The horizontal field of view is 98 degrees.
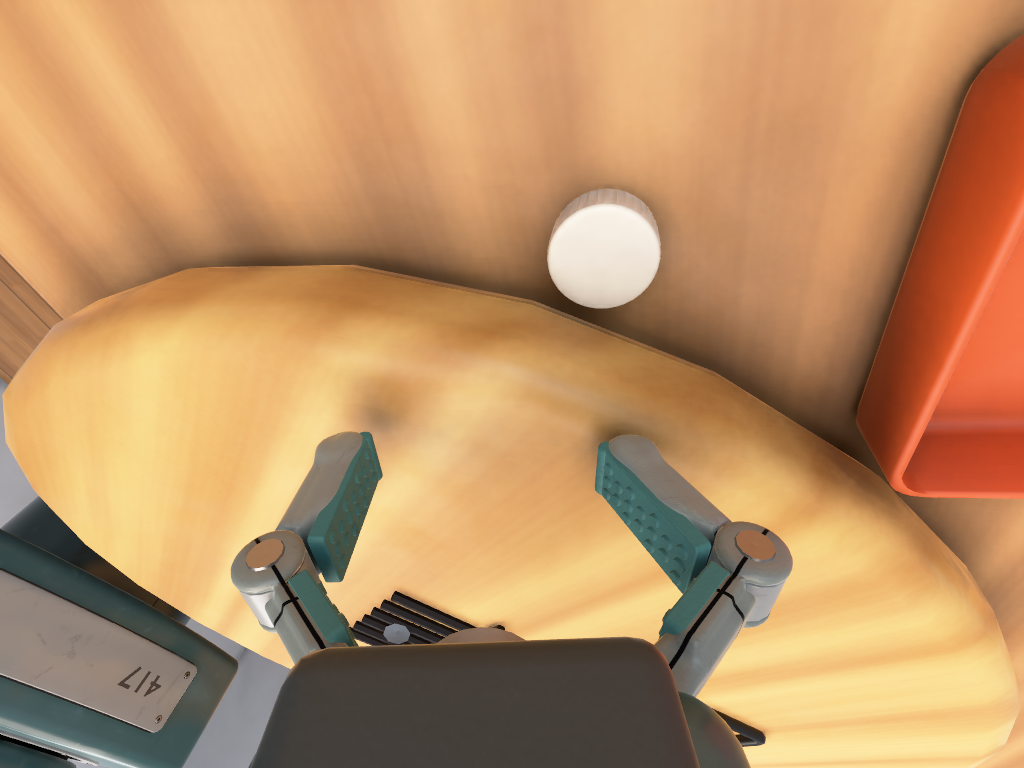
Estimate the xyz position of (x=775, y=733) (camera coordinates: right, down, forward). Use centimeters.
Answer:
(13.9, 18.4, 23.3)

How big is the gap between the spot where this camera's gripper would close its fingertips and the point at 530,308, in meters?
0.04

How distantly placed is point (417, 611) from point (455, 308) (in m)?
0.15

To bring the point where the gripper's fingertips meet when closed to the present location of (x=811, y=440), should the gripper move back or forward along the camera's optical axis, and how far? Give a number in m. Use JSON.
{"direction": "forward", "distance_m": 0.019}

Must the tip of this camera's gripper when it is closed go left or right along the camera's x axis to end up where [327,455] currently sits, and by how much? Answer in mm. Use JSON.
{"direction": "left", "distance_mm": 42}

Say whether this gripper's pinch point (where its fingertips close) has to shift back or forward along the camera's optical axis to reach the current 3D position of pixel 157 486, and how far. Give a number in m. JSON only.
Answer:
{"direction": "forward", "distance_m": 0.061}

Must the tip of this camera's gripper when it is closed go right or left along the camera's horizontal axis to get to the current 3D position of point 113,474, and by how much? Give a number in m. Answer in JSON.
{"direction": "left", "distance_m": 0.160}

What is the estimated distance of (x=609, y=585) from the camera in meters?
0.16

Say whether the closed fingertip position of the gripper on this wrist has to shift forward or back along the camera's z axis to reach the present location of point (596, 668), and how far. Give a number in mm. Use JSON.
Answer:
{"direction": "back", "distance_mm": 85}

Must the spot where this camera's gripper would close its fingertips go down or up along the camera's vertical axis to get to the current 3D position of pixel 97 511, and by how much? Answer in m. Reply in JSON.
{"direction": "down", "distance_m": 0.042}

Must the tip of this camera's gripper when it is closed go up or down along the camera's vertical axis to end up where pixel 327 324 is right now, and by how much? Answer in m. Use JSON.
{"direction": "up", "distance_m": 0.033}

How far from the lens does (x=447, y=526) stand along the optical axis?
6.24 inches

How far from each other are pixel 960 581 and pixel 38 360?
0.31 metres

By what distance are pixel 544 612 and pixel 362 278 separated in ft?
0.50

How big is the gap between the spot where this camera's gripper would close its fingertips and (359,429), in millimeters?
45

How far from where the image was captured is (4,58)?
0.411 ft

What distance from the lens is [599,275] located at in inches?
4.76

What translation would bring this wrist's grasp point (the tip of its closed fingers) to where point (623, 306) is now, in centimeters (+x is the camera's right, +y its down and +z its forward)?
(3.8, -4.2, 2.1)

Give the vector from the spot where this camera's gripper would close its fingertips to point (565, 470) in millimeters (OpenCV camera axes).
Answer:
(18, 7, 8)

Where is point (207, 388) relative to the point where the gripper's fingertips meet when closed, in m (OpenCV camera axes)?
(-0.089, -0.016, 0.013)
